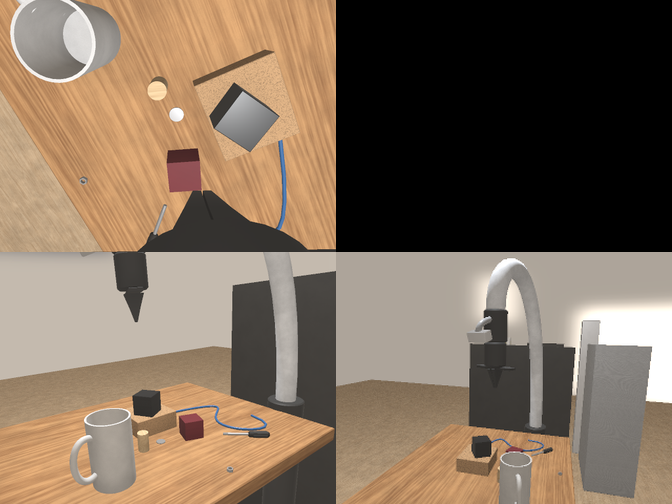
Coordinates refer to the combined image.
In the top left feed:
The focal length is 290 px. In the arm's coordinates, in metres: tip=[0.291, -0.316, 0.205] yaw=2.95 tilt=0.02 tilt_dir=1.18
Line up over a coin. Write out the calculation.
Coin: at (176, 114)
Going straight down, the gripper lands at: (187, 90)
Gap right in the picture: about -0.014 m
Gap up in the picture: about -0.030 m
Picture right, in the arm's axes = (cos(yaw), sin(yaw)) = (cos(2.95), sin(2.95)) = (-0.982, 0.190)
Picture up, in the arm's axes = (-sin(yaw), cos(yaw)) = (-0.190, -0.982)
Move = gap right * picture right + gap up * picture up = -0.014 * (-0.982, 0.190) + (-0.030) * (-0.190, -0.982) = (0.019, 0.027) m
New position = tip + move = (0.291, -0.316) + (0.019, 0.027) = (0.310, -0.289) m
Length of the move = sqrt(0.019^2 + 0.027^2) = 0.033 m
Lined up before moving (within 0.02 m)? 0.033 >= 0.02, so no
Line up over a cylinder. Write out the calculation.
Cylinder: at (157, 88)
Going straight down, the gripper lands at: (187, 90)
Gap right in the picture: about -0.033 m
Gap up in the picture: about 0.010 m
Picture right, in the arm's axes = (cos(yaw), sin(yaw)) = (cos(2.95), sin(2.95)) = (-0.982, 0.190)
Picture up, in the arm's axes = (-sin(yaw), cos(yaw)) = (-0.190, -0.982)
Move = gap right * picture right + gap up * picture up = -0.033 * (-0.982, 0.190) + 0.010 * (-0.190, -0.982) = (0.031, -0.016) m
New position = tip + move = (0.291, -0.316) + (0.031, -0.016) = (0.322, -0.332) m
Length of the move = sqrt(0.031^2 + (-0.016)^2) = 0.035 m
Lined up before moving (within 0.02 m)? 0.035 >= 0.02, so no
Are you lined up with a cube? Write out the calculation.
Cube: at (242, 117)
Going straight down, the gripper lands at: (187, 90)
Gap right in the picture: about 0.053 m
Gap up in the picture: about -0.011 m
Picture right, in the arm's axes = (cos(yaw), sin(yaw)) = (cos(2.95), sin(2.95)) = (-0.982, 0.190)
Picture up, in the arm's axes = (-sin(yaw), cos(yaw)) = (-0.190, -0.982)
Move = gap right * picture right + gap up * picture up = 0.053 * (-0.982, 0.190) + (-0.011) * (-0.190, -0.982) = (-0.050, 0.021) m
New position = tip + move = (0.291, -0.316) + (-0.050, 0.021) = (0.241, -0.295) m
Length of the move = sqrt((-0.050)^2 + 0.021^2) = 0.054 m
Lined up (within 0.02 m)? 0.054 >= 0.02, so no
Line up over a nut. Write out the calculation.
Nut: at (82, 181)
Going straight down, the gripper lands at: (187, 90)
Gap right in the picture: about -0.148 m
Gap up in the picture: about -0.125 m
Picture right, in the arm's axes = (cos(yaw), sin(yaw)) = (cos(2.95), sin(2.95)) = (-0.982, 0.190)
Picture up, in the arm's axes = (-sin(yaw), cos(yaw)) = (-0.190, -0.982)
Move = gap right * picture right + gap up * picture up = -0.148 * (-0.982, 0.190) + (-0.125) * (-0.190, -0.982) = (0.169, 0.095) m
New position = tip + move = (0.291, -0.316) + (0.169, 0.095) = (0.460, -0.221) m
Length of the move = sqrt(0.169^2 + 0.095^2) = 0.194 m
Lined up before moving (within 0.02 m)? 0.194 >= 0.02, so no
